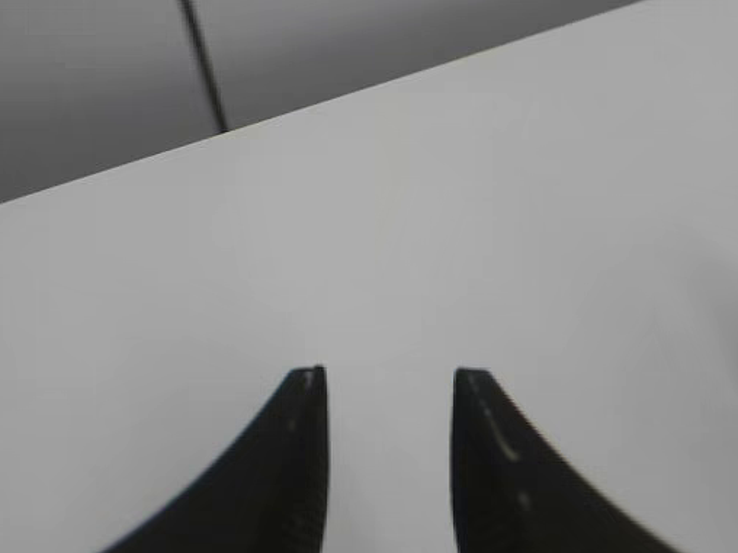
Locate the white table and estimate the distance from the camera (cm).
(520, 199), 41.4 cm
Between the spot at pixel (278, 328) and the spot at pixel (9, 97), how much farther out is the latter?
Approximately 8.7 cm.
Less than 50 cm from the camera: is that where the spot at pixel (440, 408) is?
Yes.
